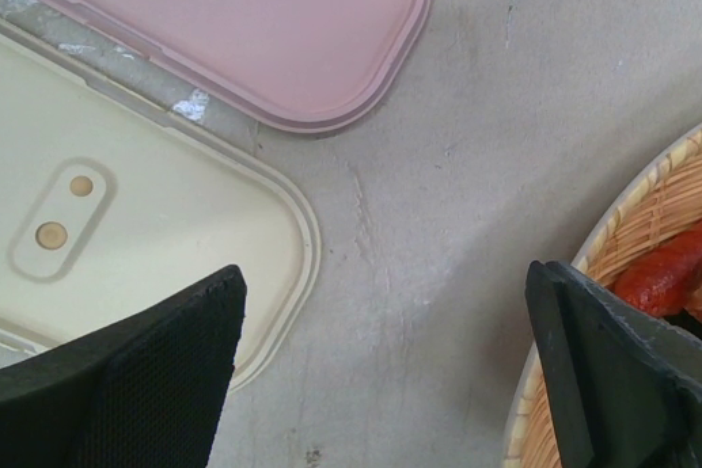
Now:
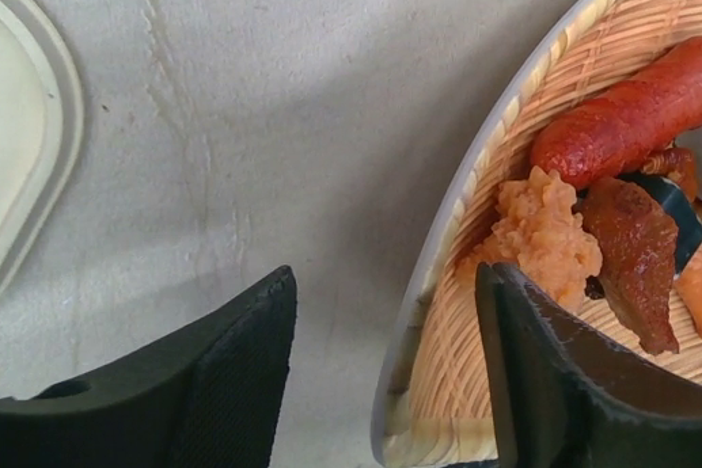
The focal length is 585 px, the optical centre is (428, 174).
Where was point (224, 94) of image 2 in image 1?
[399, 242]
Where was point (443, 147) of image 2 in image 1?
hidden
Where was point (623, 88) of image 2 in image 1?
[687, 233]
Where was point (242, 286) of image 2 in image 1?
[405, 373]
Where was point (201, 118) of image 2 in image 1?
[385, 257]
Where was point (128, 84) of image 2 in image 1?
[345, 237]
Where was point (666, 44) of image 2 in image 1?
out of view
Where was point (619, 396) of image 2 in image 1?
on the gripper
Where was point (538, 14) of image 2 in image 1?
[617, 180]
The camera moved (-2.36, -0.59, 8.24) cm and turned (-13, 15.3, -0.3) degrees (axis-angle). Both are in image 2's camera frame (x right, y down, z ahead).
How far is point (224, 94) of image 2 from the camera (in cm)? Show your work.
Match in image 1: (399, 242)
Lens distortion: small
With the camera's turn undone = (399, 242) rotated by (13, -15.3, 0.3) degrees = (236, 107)
Disparity in y = 107 - 94 = 13 px
Pixels from centre = 107 - 174 = -67 px
Depth = (focal length * move down - pixels from centre * move ahead) / disparity = (585 * (-0.59) - (-67) * 8.24) / 13 = (-345.15 - (-552.08)) / 13 = 206.93 / 13 = 15.9 cm
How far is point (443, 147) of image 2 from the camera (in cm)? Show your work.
Match in image 1: hidden, so can't triangulate
Depth ≈ 19.9 cm
